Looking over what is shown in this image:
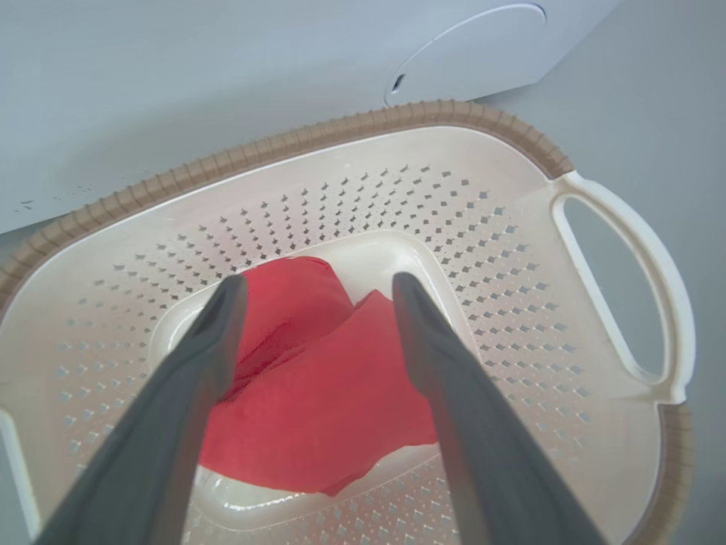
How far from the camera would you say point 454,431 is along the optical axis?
6.8 centimetres

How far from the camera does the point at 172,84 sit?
179 mm

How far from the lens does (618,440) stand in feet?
0.69

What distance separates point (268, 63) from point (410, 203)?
0.13 meters

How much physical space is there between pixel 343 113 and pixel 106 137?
0.504ft

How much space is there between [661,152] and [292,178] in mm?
400

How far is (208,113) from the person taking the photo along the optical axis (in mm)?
214

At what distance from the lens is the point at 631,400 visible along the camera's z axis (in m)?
0.20

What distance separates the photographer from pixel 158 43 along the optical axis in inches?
6.00

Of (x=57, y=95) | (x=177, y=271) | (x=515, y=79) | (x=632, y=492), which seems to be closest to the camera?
(x=57, y=95)

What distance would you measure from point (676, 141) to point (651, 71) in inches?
3.30

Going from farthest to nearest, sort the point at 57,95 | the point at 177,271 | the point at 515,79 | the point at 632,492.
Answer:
1. the point at 515,79
2. the point at 177,271
3. the point at 632,492
4. the point at 57,95

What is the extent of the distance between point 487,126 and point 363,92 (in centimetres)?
9.2

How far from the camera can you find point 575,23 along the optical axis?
248 mm

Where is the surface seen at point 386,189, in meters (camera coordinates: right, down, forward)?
(0.015, -0.054, 0.245)

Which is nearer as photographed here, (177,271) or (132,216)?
(132,216)

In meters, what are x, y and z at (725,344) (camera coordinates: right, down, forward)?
(0.338, 0.067, 0.365)

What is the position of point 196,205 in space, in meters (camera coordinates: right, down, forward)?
(-0.087, -0.035, 0.186)

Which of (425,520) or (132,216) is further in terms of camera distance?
(425,520)

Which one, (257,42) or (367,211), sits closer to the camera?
(257,42)

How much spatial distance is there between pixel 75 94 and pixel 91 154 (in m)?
0.06

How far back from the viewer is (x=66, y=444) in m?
0.17

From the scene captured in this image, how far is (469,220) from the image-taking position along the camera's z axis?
27.3cm
